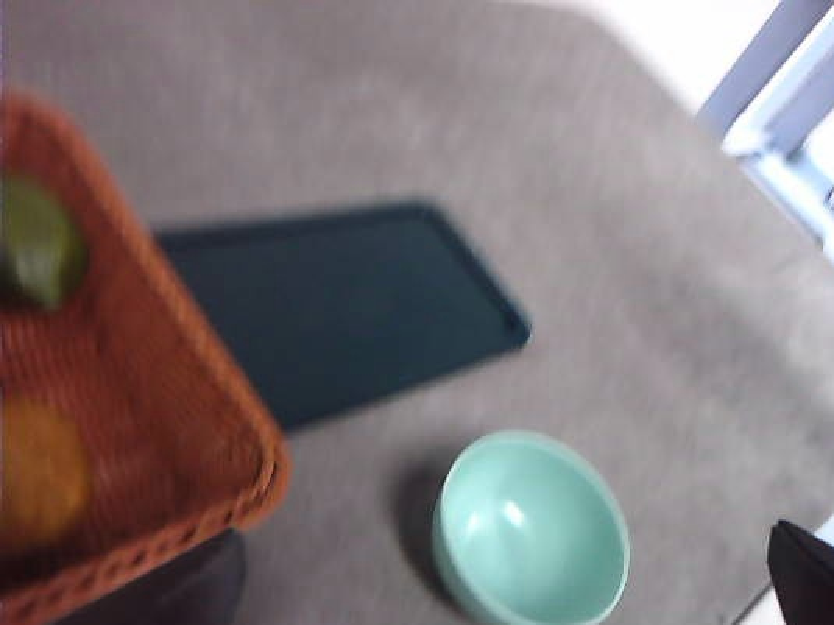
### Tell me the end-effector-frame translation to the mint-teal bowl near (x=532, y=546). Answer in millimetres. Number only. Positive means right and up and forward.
[+12, -185, +272]

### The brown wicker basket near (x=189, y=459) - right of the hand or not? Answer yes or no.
No

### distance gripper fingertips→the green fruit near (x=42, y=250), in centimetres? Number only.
33.4

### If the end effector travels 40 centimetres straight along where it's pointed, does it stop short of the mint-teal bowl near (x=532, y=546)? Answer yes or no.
No

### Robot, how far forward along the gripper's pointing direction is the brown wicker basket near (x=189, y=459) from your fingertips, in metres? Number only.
0.218

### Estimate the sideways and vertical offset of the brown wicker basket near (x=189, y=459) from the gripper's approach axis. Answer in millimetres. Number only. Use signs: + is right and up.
[-164, -95]

